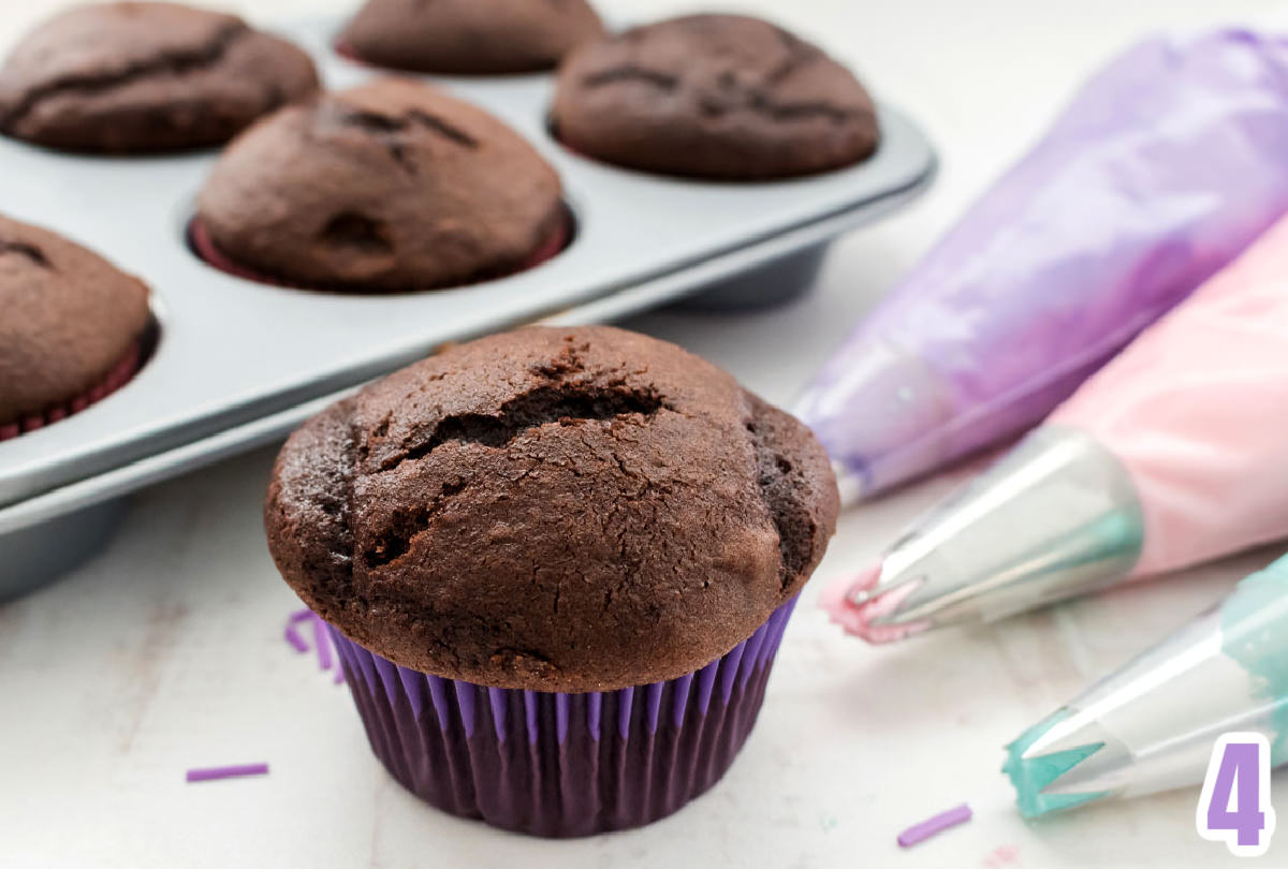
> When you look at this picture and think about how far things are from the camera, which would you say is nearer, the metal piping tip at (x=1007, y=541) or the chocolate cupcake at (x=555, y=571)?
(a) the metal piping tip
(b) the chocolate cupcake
(b) the chocolate cupcake
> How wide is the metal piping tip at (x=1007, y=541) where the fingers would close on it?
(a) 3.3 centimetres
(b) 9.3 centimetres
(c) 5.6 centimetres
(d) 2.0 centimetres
(d) 2.0 centimetres
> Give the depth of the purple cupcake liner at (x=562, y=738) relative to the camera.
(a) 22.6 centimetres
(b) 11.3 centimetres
(a) 22.6 centimetres
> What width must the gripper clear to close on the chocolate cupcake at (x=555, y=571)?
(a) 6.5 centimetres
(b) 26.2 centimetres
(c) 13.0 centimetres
(a) 6.5 centimetres
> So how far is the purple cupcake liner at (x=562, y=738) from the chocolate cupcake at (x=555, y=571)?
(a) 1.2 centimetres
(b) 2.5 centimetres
(b) 2.5 centimetres
